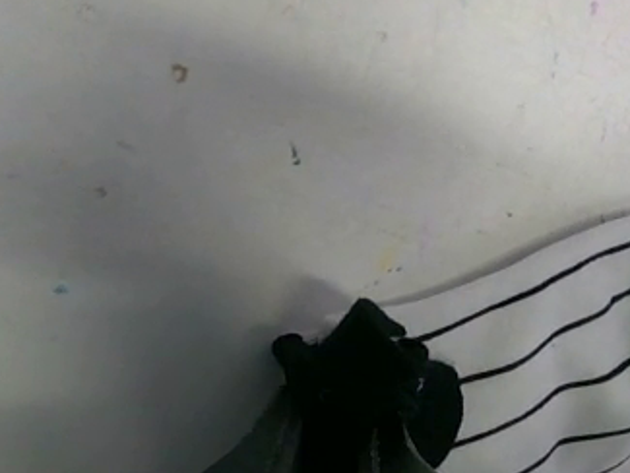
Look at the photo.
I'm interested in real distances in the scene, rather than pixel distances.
- distance between point 84,196 and point 107,216: 0.5 cm
- distance between point 99,128 and point 177,148: 1.3 cm
- distance between point 256,144 and point 227,148: 0.6 cm
